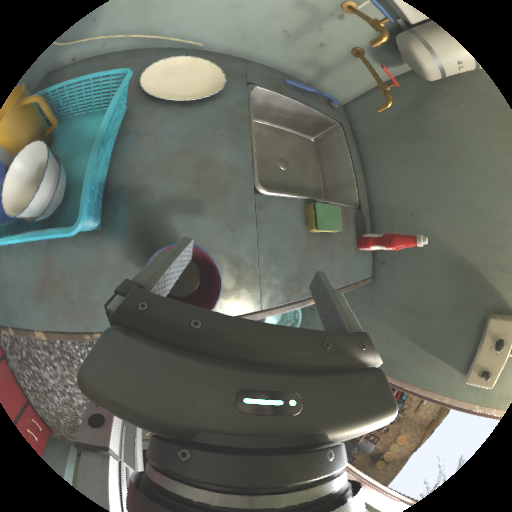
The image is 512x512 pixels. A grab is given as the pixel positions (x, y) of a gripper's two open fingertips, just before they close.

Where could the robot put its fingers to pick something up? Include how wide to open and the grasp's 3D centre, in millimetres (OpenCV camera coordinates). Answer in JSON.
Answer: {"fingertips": [[321, 201], [326, 236]], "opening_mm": 89, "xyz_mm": [169, -92, 412]}

